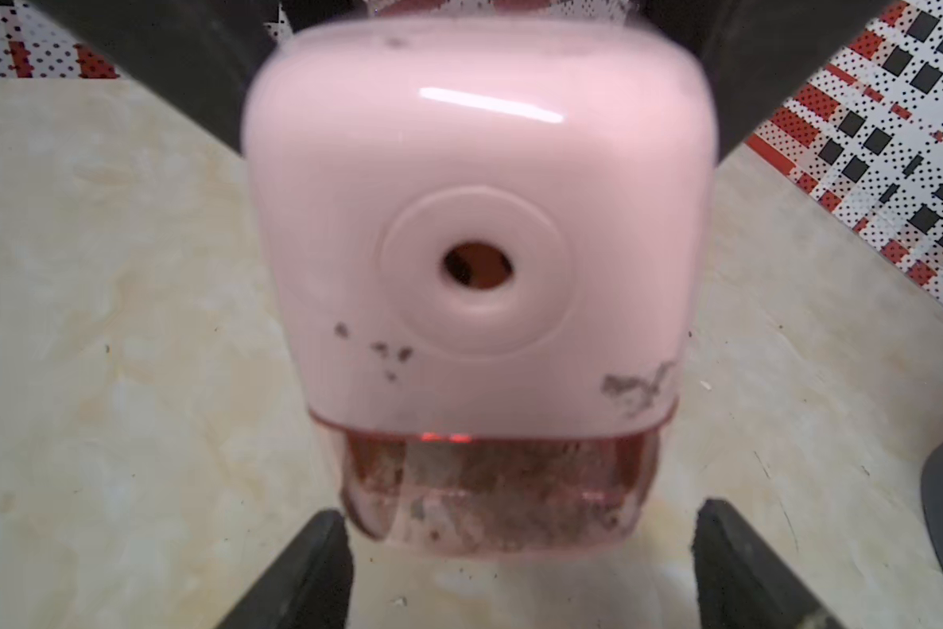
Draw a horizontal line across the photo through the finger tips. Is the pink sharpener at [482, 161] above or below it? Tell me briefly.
The pink sharpener at [482, 161] appears above the finger tips in the photo.
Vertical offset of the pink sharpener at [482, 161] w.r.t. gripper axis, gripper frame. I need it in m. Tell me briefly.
Approximately 0.071 meters up.
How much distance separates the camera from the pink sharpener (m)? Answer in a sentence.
The pink sharpener sits about 0.054 meters away.
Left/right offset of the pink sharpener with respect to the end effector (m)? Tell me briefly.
For the pink sharpener: 0.004 meters left.
